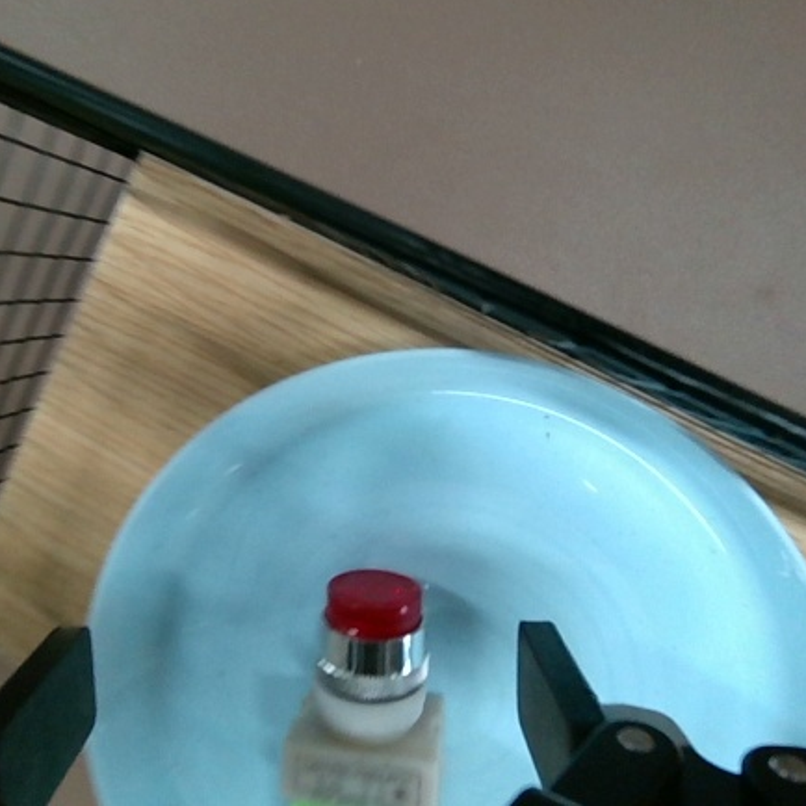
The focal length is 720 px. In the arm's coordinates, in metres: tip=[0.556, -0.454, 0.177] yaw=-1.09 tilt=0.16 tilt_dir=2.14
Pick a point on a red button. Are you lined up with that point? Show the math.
Red button: at (376, 606)
Going straight down, the gripper lands at: (318, 621)
Offset right in the image: about 0.013 m
Offset up in the image: about 0.004 m
Image right, in the arm's axes = (cos(yaw), sin(yaw)) = (cos(-1.09), sin(-1.09)) = (0.462, -0.887)
Image up, in the arm's axes = (-sin(yaw), cos(yaw)) = (0.887, 0.462)
Move = offset right * image right + offset up * image up = 0.013 * (0.462, -0.887) + 0.004 * (0.887, 0.462) = (0.010, -0.010) m
Target = tip + move = (0.556, -0.454) + (0.010, -0.010) = (0.566, -0.464) m
Distance to move = sqrt(0.010^2 + (-0.010)^2) = 0.014 m
Lined up (within 0.02 m)? 0.014 < 0.02, so yes
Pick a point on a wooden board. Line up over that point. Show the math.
Wooden board: at (214, 299)
Going straight down, the gripper lands at: (318, 621)
Offset right in the image: about -0.033 m
Offset up in the image: about 0.078 m
Image right, in the arm's axes = (cos(yaw), sin(yaw)) = (cos(-1.09), sin(-1.09)) = (0.462, -0.887)
Image up, in the arm's axes = (-sin(yaw), cos(yaw)) = (0.887, 0.462)
Move = offset right * image right + offset up * image up = -0.033 * (0.462, -0.887) + 0.078 * (0.887, 0.462) = (0.054, 0.065) m
Target = tip + move = (0.556, -0.454) + (0.054, 0.065) = (0.610, -0.389) m
Distance to move = sqrt(0.054^2 + 0.065^2) = 0.085 m
Lined up before the move (within 0.02 m)? 0.085 >= 0.02, so no
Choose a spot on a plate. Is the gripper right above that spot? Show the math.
Plate: at (511, 481)
Going straight down, the gripper lands at: (318, 621)
Offset right in the image: about 0.046 m
Offset up in the image: about 0.030 m
Image right, in the arm's axes = (cos(yaw), sin(yaw)) = (cos(-1.09), sin(-1.09)) = (0.462, -0.887)
Image up, in the arm's axes = (-sin(yaw), cos(yaw)) = (0.887, 0.462)
Move = offset right * image right + offset up * image up = 0.046 * (0.462, -0.887) + 0.030 * (0.887, 0.462) = (0.048, -0.027) m
Target = tip + move = (0.556, -0.454) + (0.048, -0.027) = (0.604, -0.481) m
Distance to move = sqrt(0.048^2 + (-0.027)^2) = 0.055 m
Lined up (within 0.02 m)? 0.055 >= 0.02, so no
